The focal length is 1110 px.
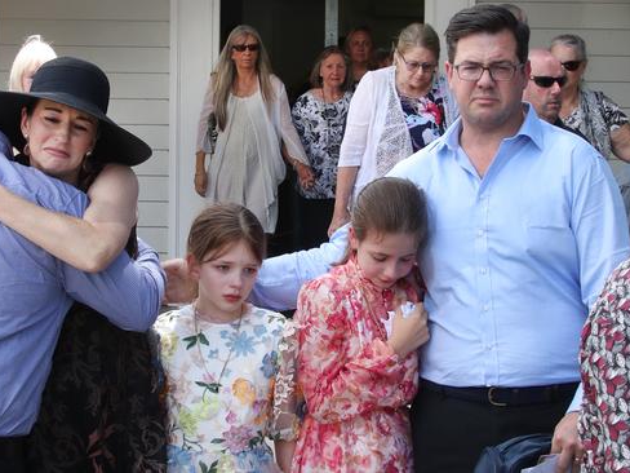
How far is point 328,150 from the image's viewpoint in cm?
700

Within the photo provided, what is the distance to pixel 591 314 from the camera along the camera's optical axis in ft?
7.38

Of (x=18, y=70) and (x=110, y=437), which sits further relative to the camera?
(x=18, y=70)

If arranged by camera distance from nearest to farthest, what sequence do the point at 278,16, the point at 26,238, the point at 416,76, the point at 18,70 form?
the point at 26,238 < the point at 18,70 < the point at 416,76 < the point at 278,16

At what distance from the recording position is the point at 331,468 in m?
2.88

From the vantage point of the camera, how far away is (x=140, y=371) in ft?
9.25

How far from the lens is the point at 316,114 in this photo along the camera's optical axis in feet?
23.2

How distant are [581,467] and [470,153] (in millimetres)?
902

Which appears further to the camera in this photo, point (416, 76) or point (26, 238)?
point (416, 76)

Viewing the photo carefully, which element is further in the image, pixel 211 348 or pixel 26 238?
pixel 211 348

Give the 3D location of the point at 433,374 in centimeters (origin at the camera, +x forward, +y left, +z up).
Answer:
(287, -30, -35)

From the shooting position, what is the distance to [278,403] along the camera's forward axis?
2909 millimetres

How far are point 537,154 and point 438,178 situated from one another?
268mm

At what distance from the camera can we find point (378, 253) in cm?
284

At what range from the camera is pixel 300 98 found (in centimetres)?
716

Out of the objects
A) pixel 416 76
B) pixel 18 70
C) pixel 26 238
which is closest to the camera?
pixel 26 238

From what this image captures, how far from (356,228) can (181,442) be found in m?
0.72

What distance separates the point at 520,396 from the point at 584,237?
0.42 m

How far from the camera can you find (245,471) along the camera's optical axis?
2.87 metres

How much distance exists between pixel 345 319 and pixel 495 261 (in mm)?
414

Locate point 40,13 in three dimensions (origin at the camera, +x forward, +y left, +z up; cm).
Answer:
(795, 198, 161)

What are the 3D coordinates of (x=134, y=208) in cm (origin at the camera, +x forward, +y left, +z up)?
(269, 44, 7)

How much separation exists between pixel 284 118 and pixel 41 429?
14.9ft
